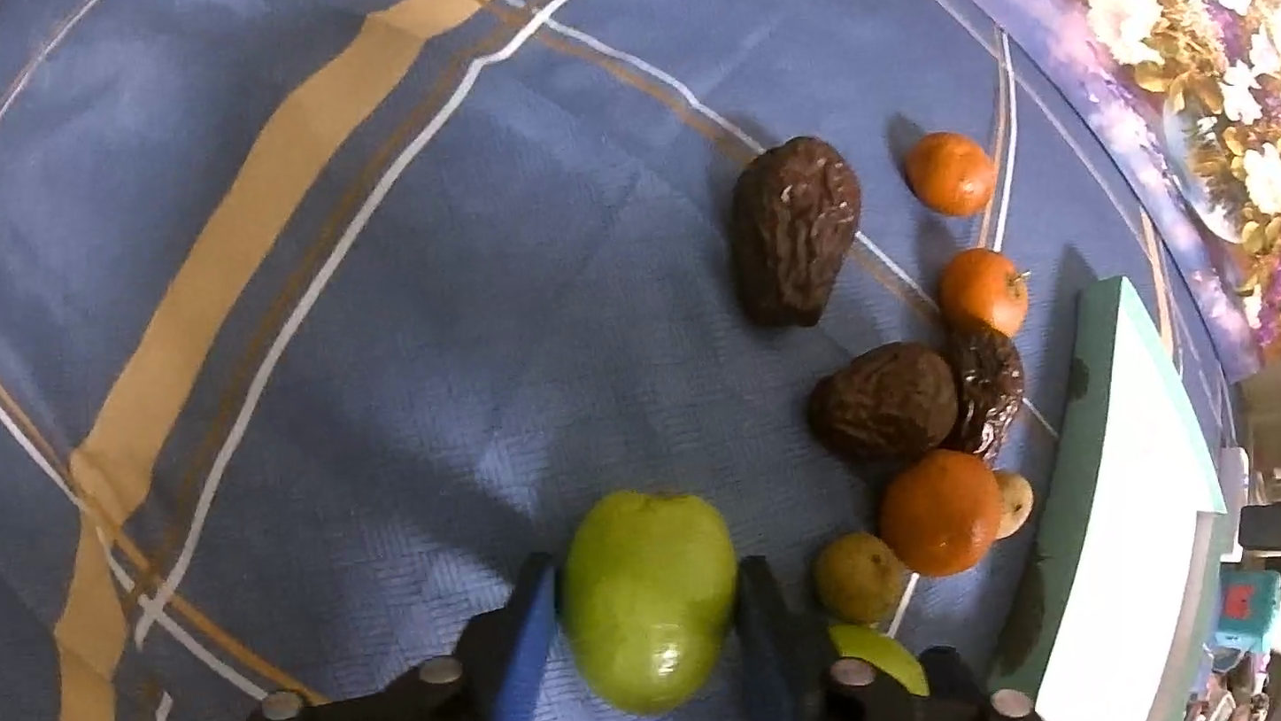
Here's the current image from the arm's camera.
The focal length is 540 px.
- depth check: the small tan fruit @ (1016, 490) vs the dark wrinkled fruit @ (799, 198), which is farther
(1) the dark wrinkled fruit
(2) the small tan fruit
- 2
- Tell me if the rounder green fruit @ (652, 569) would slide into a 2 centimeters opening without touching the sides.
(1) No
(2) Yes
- 1
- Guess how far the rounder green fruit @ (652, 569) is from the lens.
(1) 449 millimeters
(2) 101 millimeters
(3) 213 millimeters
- 2
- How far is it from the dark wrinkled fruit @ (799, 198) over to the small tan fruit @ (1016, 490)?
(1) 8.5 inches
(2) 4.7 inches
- 2
